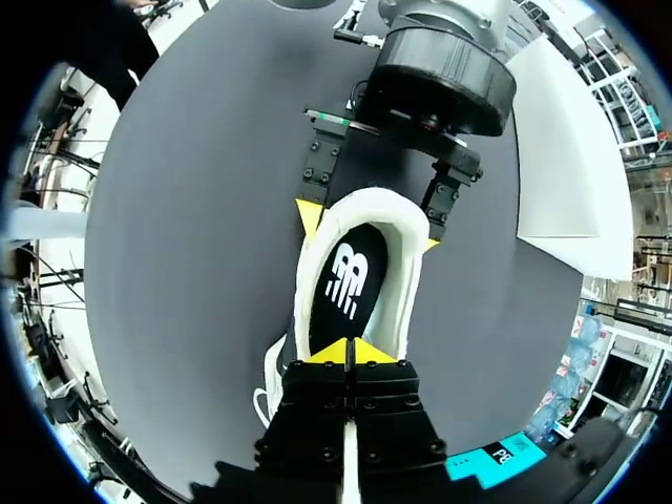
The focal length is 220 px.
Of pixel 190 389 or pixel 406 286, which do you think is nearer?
pixel 406 286

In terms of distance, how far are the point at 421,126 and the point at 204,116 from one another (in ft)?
0.828

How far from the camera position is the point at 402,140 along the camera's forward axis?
12.4 cm

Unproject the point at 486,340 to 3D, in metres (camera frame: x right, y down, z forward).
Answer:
(0.182, 0.111, 0.243)

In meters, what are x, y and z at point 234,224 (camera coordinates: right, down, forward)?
(-0.117, -0.034, 0.197)

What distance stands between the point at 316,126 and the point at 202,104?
21.0 cm

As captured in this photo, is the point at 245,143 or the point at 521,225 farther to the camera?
the point at 521,225

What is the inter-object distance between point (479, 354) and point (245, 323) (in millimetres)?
293

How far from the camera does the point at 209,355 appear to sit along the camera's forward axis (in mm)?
198

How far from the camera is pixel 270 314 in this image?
0.674 feet

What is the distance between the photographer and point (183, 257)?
0.190 meters

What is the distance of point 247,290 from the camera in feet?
0.661

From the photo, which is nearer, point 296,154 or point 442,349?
point 296,154

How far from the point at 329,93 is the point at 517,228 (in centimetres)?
29.8

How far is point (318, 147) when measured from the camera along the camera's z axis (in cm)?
13.3

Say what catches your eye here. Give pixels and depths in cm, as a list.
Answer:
- black insole (347,277): 17.6 cm

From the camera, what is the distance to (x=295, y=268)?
207mm

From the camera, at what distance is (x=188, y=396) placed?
19.4 centimetres
